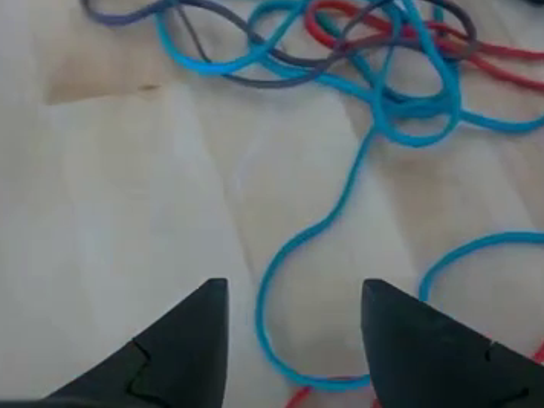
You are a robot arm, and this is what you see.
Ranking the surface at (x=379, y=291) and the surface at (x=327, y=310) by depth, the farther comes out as the surface at (x=327, y=310).
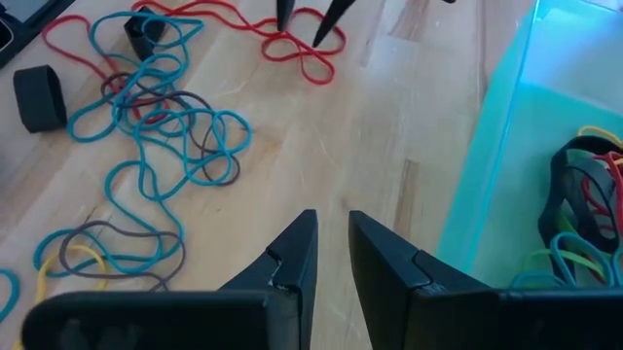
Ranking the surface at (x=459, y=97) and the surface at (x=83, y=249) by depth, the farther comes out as the surface at (x=459, y=97).
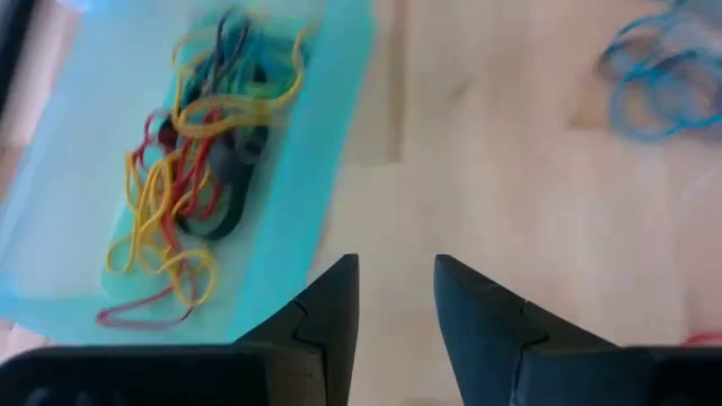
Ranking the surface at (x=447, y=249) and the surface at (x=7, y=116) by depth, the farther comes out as the surface at (x=7, y=116).
